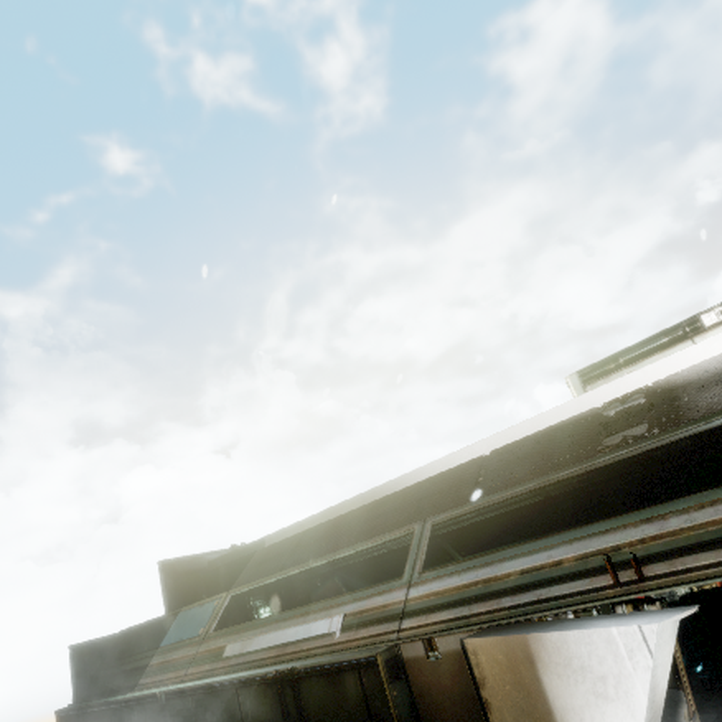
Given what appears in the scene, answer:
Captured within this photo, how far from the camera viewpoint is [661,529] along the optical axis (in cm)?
336

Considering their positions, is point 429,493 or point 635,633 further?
point 429,493

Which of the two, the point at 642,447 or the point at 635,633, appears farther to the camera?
the point at 642,447

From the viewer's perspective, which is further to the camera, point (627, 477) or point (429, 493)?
point (627, 477)

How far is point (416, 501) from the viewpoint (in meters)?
6.91

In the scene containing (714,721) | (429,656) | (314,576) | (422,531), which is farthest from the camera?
(314,576)

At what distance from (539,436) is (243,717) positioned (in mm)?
4444

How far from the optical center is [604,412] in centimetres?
586

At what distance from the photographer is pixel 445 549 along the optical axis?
37.3ft

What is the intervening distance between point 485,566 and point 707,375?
2.91 metres

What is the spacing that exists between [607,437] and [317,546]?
4501 mm

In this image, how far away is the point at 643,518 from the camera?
3.52 meters

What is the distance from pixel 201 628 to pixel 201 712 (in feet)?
5.15

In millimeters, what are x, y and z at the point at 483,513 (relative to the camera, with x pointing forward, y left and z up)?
(9457, -2208, -2833)

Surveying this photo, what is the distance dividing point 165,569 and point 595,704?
31.5 ft

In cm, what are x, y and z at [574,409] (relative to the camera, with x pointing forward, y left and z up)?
(634, -253, -63)

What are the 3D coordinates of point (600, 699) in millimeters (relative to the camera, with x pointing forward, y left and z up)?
(2522, -1176, -1683)

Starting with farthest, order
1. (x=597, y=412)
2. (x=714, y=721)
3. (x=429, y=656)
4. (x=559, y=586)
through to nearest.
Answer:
(x=714, y=721)
(x=597, y=412)
(x=429, y=656)
(x=559, y=586)

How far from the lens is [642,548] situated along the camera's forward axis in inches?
132

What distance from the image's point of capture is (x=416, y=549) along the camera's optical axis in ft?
16.3

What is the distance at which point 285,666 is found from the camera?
4.72 m

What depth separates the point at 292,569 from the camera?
20.9ft

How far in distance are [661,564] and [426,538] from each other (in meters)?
2.22
